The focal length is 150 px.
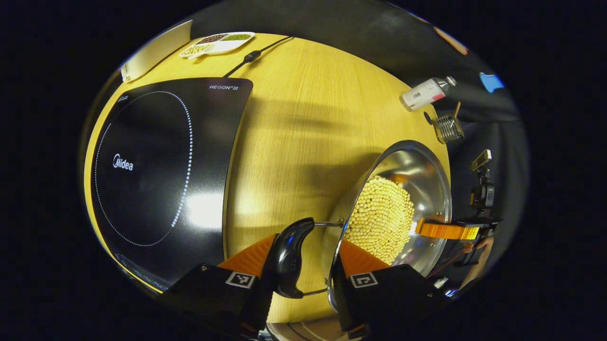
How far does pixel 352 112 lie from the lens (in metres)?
0.232

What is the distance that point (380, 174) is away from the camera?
20.0 centimetres

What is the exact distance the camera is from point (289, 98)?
196 mm

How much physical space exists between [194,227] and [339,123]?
236mm

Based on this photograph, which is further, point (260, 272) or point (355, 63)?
point (355, 63)

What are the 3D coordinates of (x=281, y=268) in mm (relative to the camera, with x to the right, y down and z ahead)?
(-16, 76, 86)

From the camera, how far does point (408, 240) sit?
204 mm

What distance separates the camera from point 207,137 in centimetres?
10.9

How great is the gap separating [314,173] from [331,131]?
7.5cm

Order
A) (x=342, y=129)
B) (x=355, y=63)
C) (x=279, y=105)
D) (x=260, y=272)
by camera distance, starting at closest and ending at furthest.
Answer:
(x=260, y=272) → (x=279, y=105) → (x=342, y=129) → (x=355, y=63)

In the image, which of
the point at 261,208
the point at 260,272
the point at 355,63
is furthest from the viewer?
the point at 355,63

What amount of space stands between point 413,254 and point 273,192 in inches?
11.34

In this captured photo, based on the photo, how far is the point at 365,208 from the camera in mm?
187

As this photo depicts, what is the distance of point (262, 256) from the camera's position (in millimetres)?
94

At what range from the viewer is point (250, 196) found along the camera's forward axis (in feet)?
0.526

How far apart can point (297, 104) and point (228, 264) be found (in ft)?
0.734

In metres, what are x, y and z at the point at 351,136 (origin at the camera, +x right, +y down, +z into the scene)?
(0.073, -0.064, 0.221)

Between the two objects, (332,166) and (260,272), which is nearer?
(260,272)

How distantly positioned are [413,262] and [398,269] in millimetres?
236

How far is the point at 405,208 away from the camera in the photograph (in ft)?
0.689

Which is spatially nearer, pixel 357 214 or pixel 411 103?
pixel 357 214

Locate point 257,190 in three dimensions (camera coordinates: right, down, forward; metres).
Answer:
(-0.053, 0.022, 0.164)

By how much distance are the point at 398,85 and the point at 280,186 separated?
468 millimetres
